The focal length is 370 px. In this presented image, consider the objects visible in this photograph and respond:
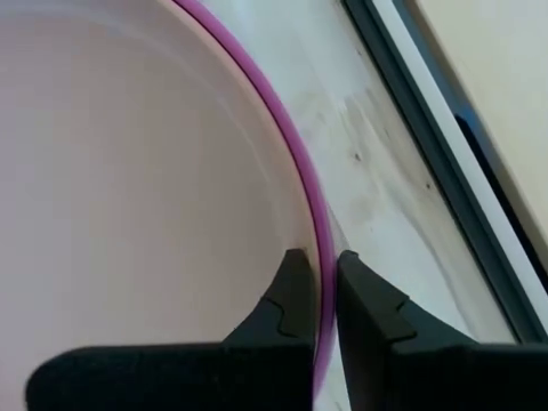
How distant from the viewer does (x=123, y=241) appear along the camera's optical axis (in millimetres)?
139

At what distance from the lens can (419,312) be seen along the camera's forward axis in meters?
0.068

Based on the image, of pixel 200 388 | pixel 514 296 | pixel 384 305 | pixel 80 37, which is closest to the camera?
pixel 200 388

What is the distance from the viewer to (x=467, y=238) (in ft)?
1.052

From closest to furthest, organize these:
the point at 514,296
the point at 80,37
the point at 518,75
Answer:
1. the point at 80,37
2. the point at 514,296
3. the point at 518,75

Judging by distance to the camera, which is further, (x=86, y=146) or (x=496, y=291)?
(x=496, y=291)

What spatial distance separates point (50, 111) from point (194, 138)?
55 mm

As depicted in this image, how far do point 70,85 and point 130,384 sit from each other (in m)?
0.126

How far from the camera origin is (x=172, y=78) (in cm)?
12.3

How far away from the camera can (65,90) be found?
5.22 inches

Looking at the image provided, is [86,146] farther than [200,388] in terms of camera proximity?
Yes

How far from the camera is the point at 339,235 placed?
33.5 cm

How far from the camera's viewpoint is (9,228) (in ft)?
0.477

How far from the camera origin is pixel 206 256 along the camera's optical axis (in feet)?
0.436

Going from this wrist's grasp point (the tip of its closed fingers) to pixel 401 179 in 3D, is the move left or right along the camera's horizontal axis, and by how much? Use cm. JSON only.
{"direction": "right", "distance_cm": 10.1}

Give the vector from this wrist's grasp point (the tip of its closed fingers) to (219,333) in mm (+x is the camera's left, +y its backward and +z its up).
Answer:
(37, -26, -27)

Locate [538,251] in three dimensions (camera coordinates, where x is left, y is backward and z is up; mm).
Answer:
(-244, -323, -43)

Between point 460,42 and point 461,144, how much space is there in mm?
105

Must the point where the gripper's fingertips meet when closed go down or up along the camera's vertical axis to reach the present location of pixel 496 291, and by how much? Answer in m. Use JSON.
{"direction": "down", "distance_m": 0.057}

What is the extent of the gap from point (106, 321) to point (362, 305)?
0.111 meters

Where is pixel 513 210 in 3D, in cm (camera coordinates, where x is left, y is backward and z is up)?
(-22.5, -33.2, -0.5)

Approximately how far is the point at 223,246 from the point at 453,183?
0.862 ft

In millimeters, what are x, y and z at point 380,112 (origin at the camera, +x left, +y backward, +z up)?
(-102, -344, 88)

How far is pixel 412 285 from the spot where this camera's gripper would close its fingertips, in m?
0.246

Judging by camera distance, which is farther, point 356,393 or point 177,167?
point 177,167

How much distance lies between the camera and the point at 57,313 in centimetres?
14.7

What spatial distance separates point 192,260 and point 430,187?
26.5 cm
